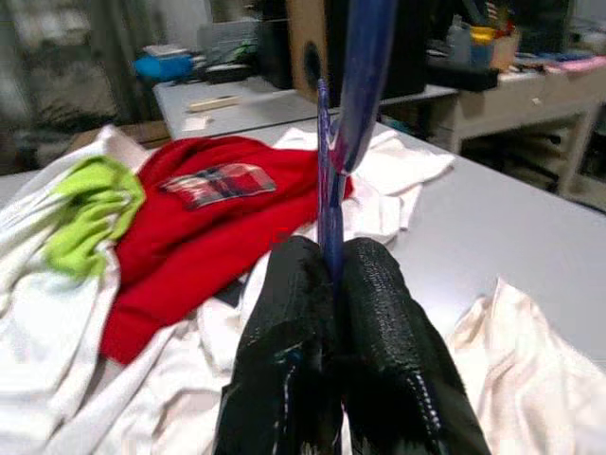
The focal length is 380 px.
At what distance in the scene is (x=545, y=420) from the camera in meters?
0.203

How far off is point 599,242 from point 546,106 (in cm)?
79.0

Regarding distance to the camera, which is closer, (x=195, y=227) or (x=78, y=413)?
(x=78, y=413)

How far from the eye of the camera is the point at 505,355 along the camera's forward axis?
23.5cm

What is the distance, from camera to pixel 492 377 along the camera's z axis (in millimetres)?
223

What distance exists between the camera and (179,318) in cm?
26.1

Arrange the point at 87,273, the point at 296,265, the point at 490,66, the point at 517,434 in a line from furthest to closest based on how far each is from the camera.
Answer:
the point at 490,66 → the point at 87,273 → the point at 517,434 → the point at 296,265

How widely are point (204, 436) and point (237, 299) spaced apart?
102mm

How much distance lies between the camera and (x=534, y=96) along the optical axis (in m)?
0.974

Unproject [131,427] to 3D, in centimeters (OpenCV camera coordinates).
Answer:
(-9.5, 11.3, 21.3)

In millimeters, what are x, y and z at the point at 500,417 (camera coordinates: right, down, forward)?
(106, 104, 204)

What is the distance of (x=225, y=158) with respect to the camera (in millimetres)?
441

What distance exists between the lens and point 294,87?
1.052 metres

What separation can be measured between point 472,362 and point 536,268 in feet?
0.556

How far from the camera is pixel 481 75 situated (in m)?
0.856

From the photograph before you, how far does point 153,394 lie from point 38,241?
14.8 cm

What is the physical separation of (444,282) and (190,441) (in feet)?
0.770

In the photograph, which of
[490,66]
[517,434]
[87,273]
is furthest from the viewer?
[490,66]

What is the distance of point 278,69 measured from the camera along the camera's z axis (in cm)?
103.5

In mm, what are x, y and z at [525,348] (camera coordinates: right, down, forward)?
(141, 79, 242)

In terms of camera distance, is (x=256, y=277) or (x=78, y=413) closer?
(x=78, y=413)

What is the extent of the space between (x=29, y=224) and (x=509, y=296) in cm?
35.4

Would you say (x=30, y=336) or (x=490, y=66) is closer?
(x=30, y=336)
